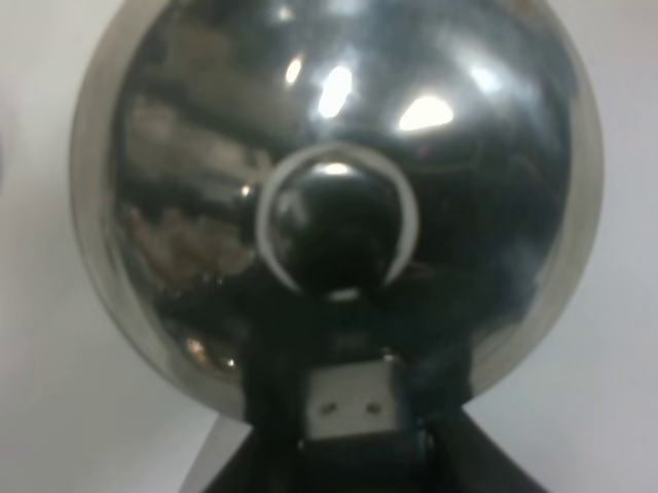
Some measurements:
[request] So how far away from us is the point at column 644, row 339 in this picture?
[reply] The camera is 264 mm from the point at column 644, row 339.
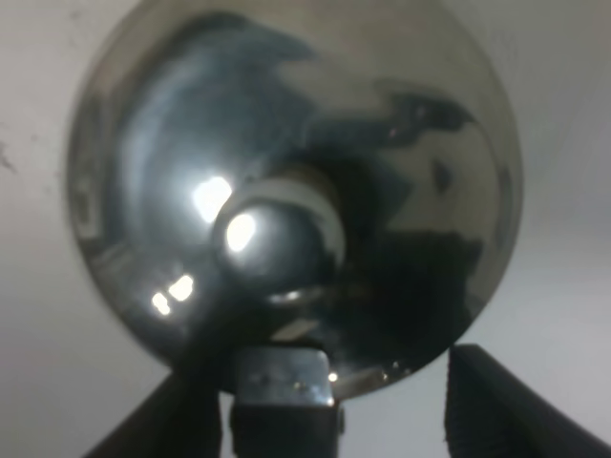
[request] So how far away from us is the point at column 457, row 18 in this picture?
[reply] The camera is 166 mm from the point at column 457, row 18.
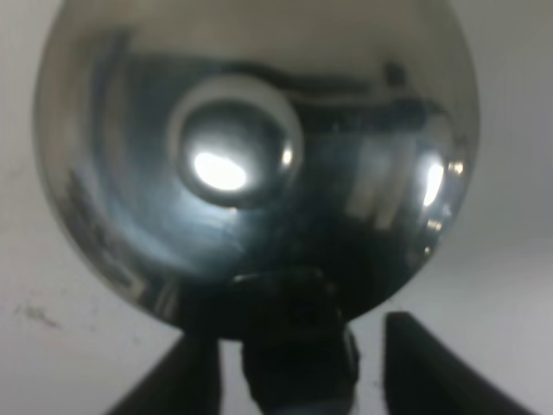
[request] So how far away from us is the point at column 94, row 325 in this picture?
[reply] The camera is 191 mm from the point at column 94, row 325.
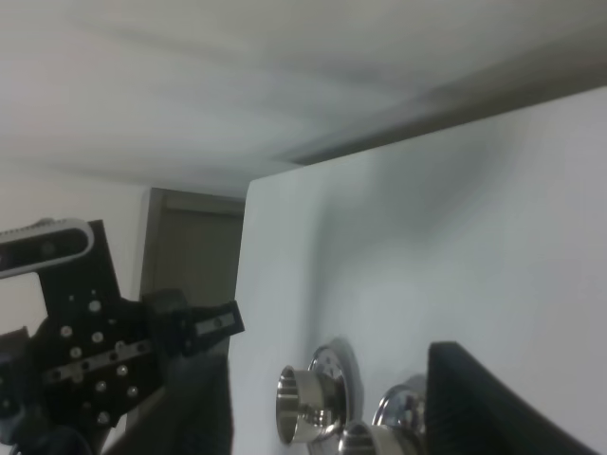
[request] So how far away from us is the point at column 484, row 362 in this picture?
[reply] The camera is 291 mm from the point at column 484, row 362.
